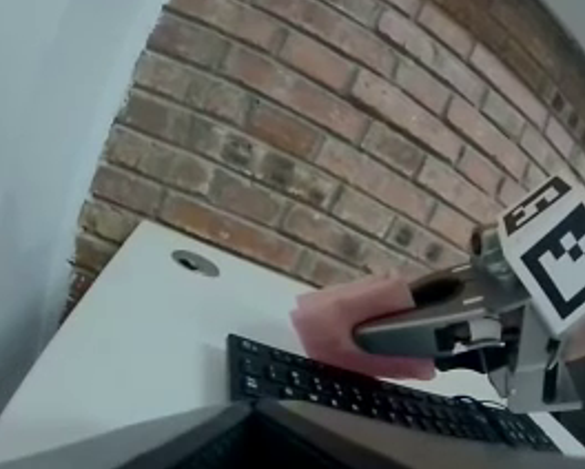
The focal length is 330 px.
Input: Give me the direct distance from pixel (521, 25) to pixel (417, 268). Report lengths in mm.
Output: Just about 524 millimeters.
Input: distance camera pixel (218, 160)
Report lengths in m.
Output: Maybe 0.479 meters.
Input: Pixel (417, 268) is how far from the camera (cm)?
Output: Somewhere near 61.8 centimeters.
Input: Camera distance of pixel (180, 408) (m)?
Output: Roughly 0.184 meters from the viewpoint.
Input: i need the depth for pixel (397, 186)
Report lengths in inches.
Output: 22.1 inches, roughly.
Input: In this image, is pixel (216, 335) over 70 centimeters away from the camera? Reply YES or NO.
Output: NO.
